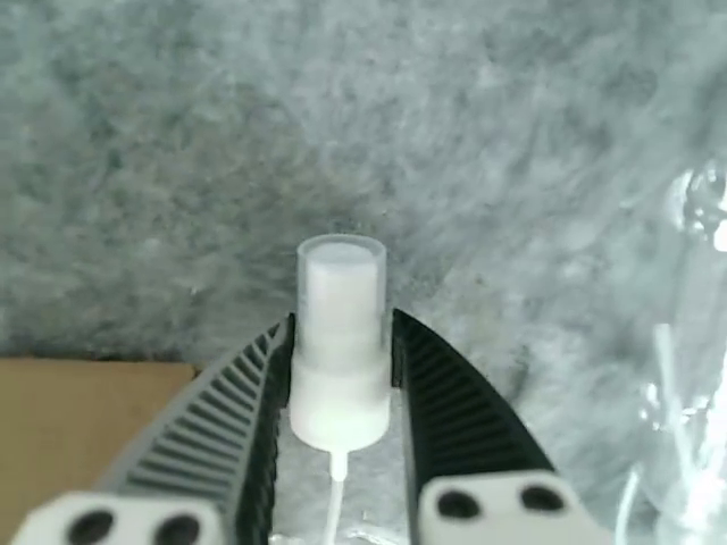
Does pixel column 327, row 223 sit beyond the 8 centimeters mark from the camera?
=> yep
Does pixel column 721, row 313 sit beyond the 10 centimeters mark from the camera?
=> yep
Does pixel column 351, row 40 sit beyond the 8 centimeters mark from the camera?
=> yep
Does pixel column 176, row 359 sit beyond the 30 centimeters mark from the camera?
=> nope
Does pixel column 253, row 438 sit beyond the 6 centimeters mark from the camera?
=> yep
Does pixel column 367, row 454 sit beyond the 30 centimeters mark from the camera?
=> nope
